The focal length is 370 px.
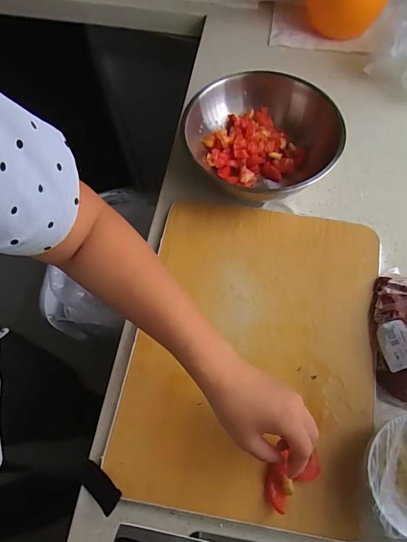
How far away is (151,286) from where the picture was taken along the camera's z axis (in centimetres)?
33.3

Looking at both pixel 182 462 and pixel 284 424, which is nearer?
pixel 284 424

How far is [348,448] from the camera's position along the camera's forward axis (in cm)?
39.2

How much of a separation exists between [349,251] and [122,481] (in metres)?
0.403

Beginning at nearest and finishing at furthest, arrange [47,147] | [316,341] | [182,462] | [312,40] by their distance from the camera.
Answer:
[47,147] < [182,462] < [316,341] < [312,40]

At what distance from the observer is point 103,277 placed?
1.092 feet

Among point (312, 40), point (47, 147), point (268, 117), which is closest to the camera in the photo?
point (47, 147)

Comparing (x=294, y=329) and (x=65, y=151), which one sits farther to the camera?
(x=294, y=329)

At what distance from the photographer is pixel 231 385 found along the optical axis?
12.25 inches

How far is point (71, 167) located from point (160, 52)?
70.6cm

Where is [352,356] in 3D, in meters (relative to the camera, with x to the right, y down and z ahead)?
(0.183, 0.106, 0.432)

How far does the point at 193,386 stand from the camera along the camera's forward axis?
0.419 m

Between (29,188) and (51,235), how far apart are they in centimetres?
4.3

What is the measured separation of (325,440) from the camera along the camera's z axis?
399 millimetres

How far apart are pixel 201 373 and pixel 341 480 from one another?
219mm

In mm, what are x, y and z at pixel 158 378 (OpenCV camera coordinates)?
(-53, 130, 424)

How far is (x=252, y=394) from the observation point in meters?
0.306

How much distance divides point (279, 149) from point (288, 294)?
237 millimetres

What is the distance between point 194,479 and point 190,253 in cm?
28.4

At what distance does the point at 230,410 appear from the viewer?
0.308m

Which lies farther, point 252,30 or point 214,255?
point 252,30

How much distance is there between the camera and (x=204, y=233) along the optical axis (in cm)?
52.2

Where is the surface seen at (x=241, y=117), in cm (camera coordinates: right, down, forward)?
(6.1, -23.6, 61.1)
